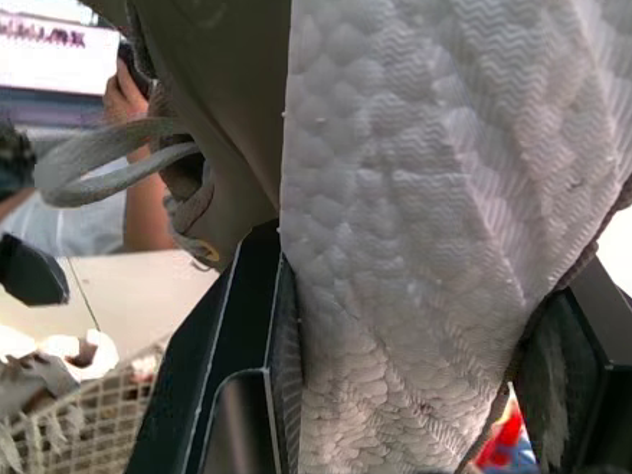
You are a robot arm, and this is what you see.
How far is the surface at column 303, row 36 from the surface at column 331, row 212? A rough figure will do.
2 cm

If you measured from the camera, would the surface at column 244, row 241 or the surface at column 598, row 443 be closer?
the surface at column 598, row 443

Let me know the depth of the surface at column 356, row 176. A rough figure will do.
6 cm

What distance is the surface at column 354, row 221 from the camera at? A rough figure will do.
7 cm

